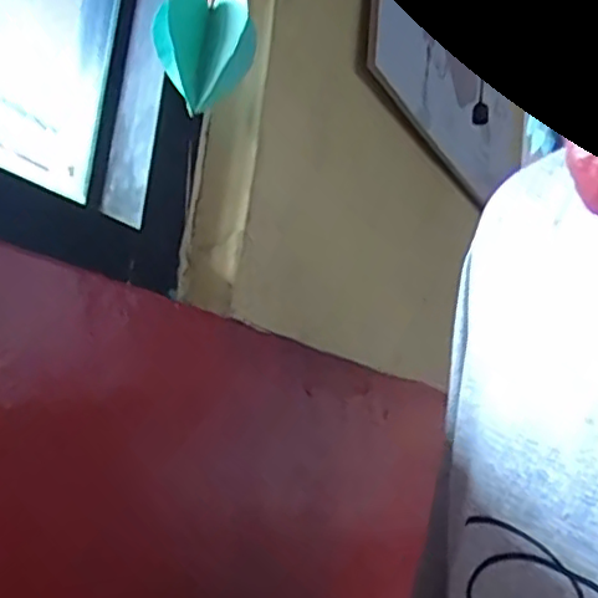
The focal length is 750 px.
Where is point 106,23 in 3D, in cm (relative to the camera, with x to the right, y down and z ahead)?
(-10.6, -15.2, 41.1)

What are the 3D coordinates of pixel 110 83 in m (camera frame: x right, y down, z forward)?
(-0.102, -0.117, 0.403)

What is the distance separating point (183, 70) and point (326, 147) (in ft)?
0.49

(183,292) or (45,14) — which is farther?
(45,14)

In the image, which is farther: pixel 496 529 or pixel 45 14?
pixel 45 14

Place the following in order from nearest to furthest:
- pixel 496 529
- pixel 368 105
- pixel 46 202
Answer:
pixel 496 529, pixel 46 202, pixel 368 105

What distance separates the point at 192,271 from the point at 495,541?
0.23m

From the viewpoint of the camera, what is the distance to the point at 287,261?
0.44 meters

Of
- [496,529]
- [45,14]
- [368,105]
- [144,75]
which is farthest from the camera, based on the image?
[368,105]

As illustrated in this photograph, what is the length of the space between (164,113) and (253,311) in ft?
0.38

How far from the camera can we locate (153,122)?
0.39m

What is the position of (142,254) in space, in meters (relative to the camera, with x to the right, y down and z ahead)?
(-0.081, -0.023, 0.383)

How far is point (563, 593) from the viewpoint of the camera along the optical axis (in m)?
0.21

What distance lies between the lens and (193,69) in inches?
14.50

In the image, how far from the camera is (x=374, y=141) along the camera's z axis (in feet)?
1.86

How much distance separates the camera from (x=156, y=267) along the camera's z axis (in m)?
0.39

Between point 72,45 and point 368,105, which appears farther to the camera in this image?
point 368,105

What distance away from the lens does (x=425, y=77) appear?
0.70 m

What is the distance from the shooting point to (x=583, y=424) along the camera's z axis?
218 mm

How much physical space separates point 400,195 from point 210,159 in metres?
0.24

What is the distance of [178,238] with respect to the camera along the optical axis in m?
0.41

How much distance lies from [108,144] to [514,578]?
0.962ft
